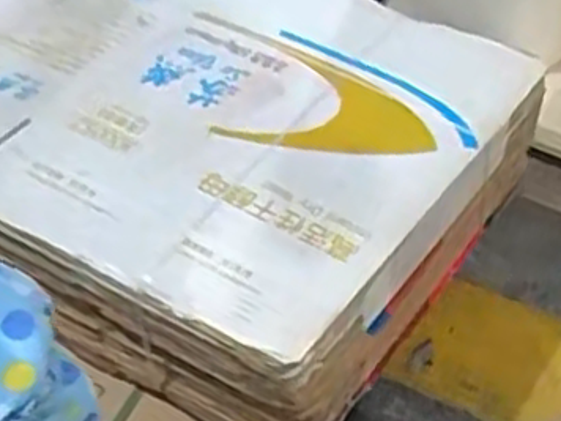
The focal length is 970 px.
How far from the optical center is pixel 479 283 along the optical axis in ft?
3.21

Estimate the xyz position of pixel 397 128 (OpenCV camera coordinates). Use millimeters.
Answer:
(101, -71, 839)

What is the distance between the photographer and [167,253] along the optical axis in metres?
0.75

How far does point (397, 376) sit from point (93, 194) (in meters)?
0.33

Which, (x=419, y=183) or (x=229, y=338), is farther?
(x=419, y=183)

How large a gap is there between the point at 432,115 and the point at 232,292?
252mm

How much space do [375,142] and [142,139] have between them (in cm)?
19.3

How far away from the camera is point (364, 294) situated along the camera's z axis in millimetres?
716

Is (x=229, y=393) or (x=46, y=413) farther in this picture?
(x=229, y=393)

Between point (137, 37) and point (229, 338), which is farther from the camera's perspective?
point (137, 37)

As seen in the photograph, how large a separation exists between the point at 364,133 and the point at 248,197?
0.13 metres

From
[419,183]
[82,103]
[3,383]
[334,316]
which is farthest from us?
[82,103]

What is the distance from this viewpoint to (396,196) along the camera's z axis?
78.2 cm

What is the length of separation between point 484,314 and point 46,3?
51.8 centimetres

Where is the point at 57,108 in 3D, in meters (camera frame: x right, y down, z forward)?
(-0.185, -0.085, 0.870)

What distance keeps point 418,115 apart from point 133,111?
0.24 metres

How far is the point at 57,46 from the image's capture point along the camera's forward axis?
0.93 metres

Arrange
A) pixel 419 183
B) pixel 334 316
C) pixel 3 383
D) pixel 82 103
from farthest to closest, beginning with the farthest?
pixel 82 103 > pixel 419 183 > pixel 334 316 > pixel 3 383

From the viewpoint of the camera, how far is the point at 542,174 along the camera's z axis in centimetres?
105.3

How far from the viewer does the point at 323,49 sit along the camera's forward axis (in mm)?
913

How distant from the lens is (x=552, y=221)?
1.03m

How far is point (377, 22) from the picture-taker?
3.134 ft

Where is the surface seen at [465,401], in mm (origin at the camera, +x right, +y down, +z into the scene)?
(172, 178, 887)
